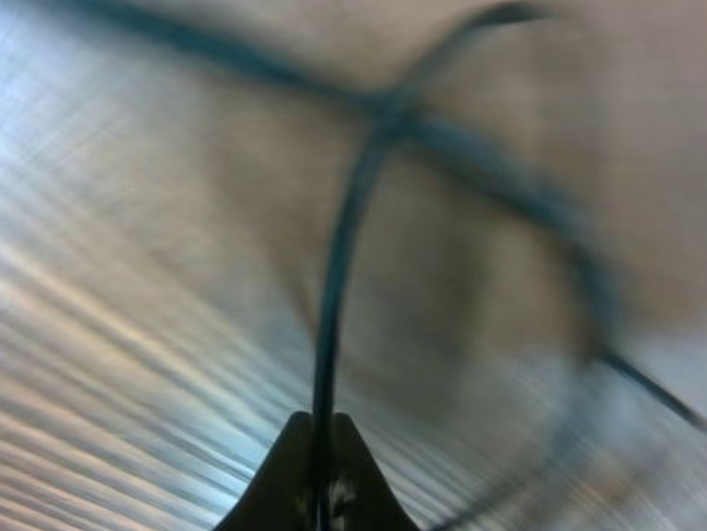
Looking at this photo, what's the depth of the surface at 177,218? 9.8 cm
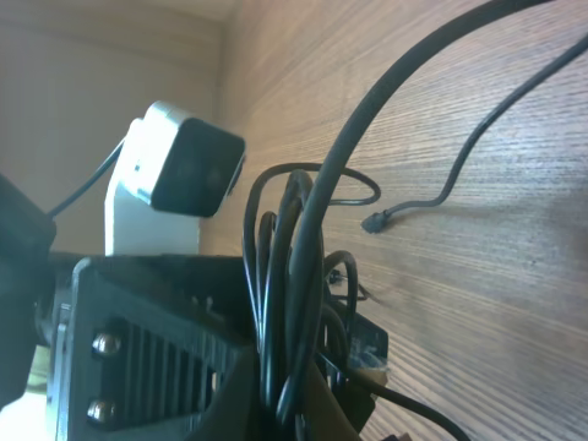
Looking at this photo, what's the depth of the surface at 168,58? 89.6 cm
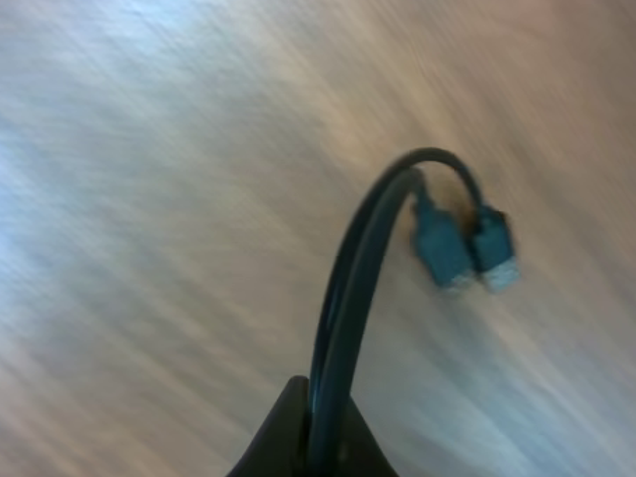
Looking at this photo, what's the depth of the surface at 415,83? 14.7 cm
